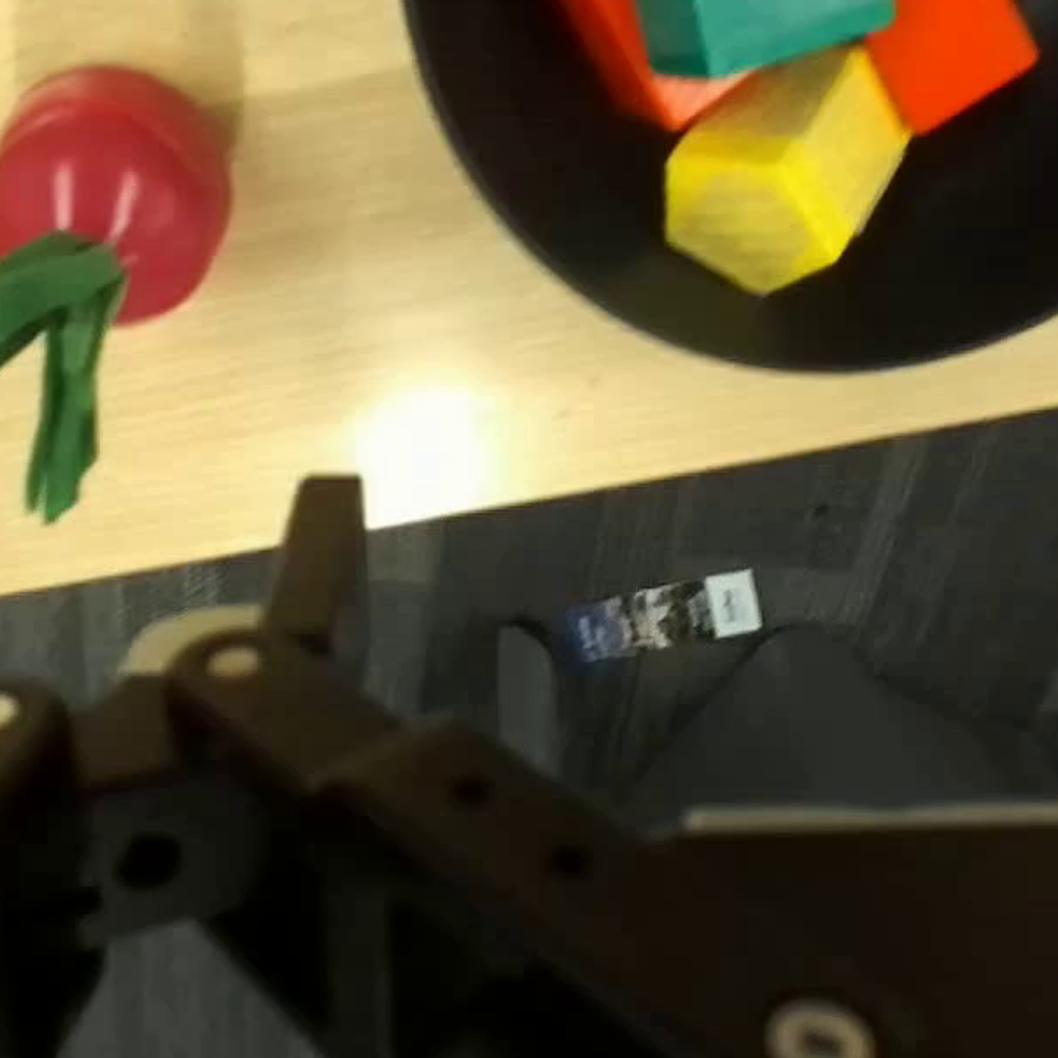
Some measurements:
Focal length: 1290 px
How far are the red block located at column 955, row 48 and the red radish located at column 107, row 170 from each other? Best guess: 6.9in.
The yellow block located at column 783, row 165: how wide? 2.0in
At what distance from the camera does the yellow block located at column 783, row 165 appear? 9.8in.
